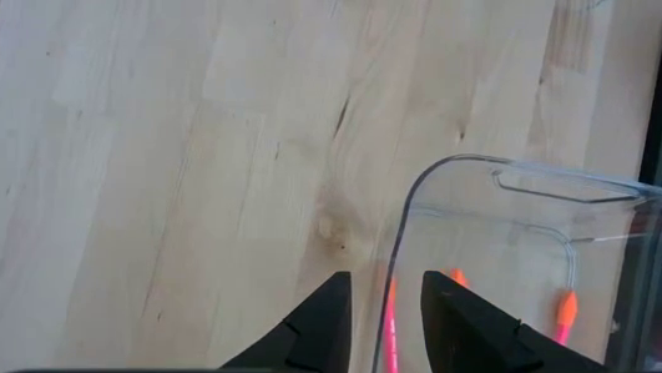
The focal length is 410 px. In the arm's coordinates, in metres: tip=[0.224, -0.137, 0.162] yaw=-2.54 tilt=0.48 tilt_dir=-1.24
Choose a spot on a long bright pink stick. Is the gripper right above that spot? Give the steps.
Long bright pink stick: at (390, 353)
Spot straight below the gripper: (330, 281)
Error right in the image ~ 0.043 m
Error up in the image ~ -0.050 m
Image right, in the arm's axes = (cos(yaw), sin(yaw)) = (cos(-2.54), sin(-2.54)) = (-0.824, -0.566)
Image up, in the arm's axes = (-sin(yaw), cos(yaw)) = (0.566, -0.824)
Move = error right * image right + error up * image up = 0.043 * (-0.824, -0.566) + (-0.050) * (0.566, -0.824) = (-0.064, 0.017) m
Target = tip + move = (0.224, -0.137) + (-0.064, 0.017) = (0.160, -0.120) m
Distance to move = sqrt((-0.064)**2 + 0.017**2) = 0.066 m
Lined up (within 0.02 m)? 0.066 >= 0.02, so no
